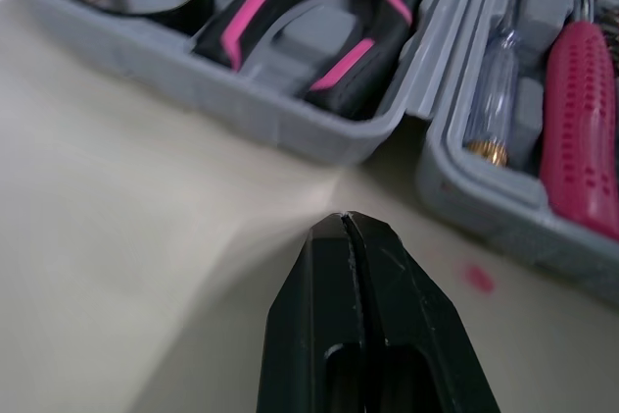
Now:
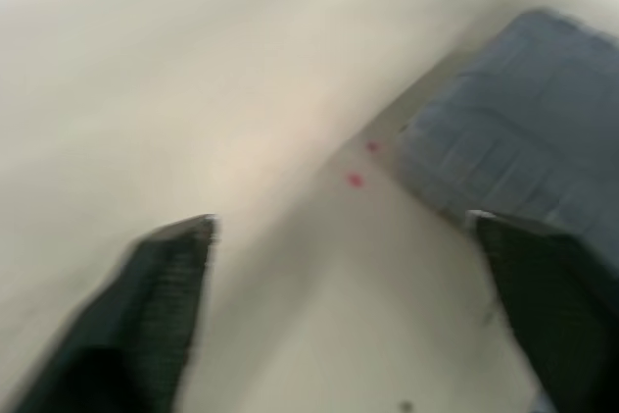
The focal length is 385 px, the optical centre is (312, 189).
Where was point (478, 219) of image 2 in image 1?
on the gripper
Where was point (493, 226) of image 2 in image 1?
on the gripper
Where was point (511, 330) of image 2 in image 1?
on the gripper
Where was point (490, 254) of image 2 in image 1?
on the gripper
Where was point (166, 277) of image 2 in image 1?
on the gripper
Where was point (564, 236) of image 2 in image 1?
on the gripper
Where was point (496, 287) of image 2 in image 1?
on the gripper
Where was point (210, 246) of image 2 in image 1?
on the gripper
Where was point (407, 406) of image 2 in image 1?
out of view
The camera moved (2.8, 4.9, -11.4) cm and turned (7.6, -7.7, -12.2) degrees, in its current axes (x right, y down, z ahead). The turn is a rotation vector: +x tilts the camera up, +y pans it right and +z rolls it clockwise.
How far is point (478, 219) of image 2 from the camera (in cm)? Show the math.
In image 1: it moves with the camera, so can't triangulate
Depth by eye ~ 10.3 cm
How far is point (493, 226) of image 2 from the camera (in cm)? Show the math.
In image 1: it moves with the camera, so can't triangulate
Depth by eye ~ 9.3 cm
